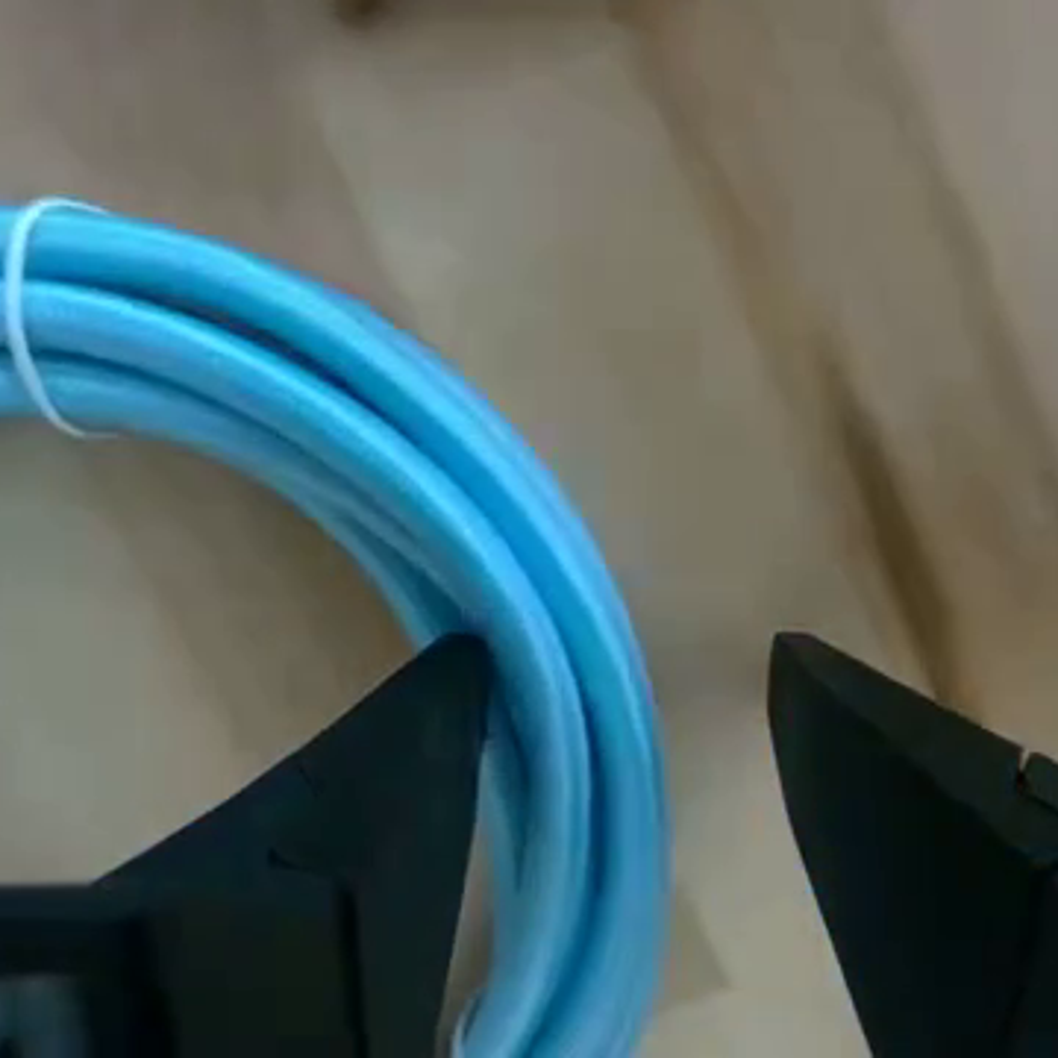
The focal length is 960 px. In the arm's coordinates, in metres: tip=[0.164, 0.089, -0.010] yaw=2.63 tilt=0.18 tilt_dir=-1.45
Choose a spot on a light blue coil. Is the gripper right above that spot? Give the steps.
Light blue coil: pixel (180, 386)
Going straight down, the gripper lands at: (648, 685)
Error right in the image ≈ -0.049 m
Error up in the image ≈ 0.033 m
Image right, in the arm's axes = (cos(yaw), sin(yaw)) = (cos(2.63), sin(2.63)) = (-0.872, 0.490)
Image up, in the arm's axes = (-sin(yaw), cos(yaw)) = (-0.490, -0.872)
Move = error right × image right + error up × image up = -0.049 × (-0.872, 0.490) + 0.033 × (-0.490, -0.872) = (0.027, -0.053) m
New position = tip + move = (0.164, 0.089) + (0.027, -0.053) = (0.191, 0.036) m
Distance to move = √(0.027² + (-0.053)²) = 0.059 m
Lined up (within 0.02 m)? 0.059 ≥ 0.02, so no
